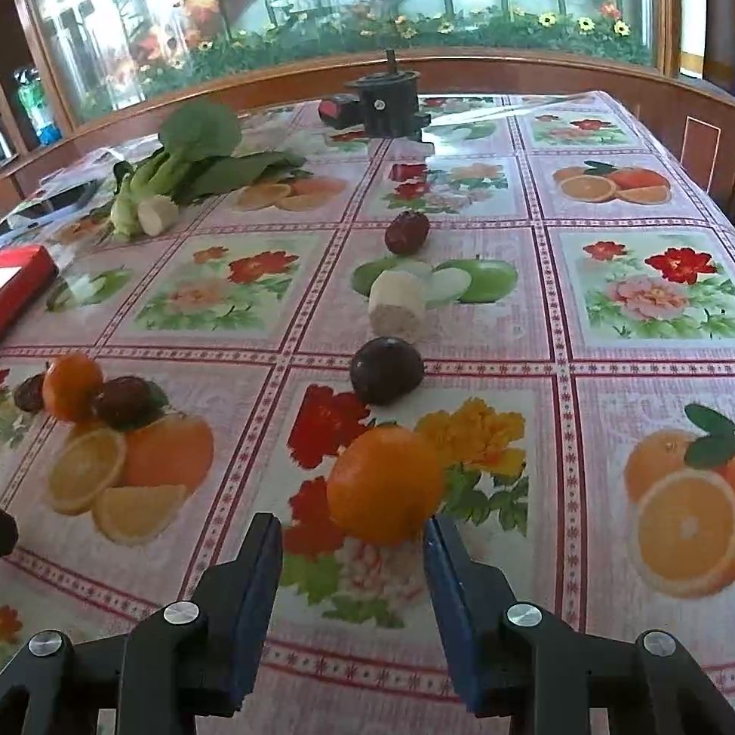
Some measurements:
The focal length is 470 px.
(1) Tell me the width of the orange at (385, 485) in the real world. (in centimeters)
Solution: 3.5 centimetres
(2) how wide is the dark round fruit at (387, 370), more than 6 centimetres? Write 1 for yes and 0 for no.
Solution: 0
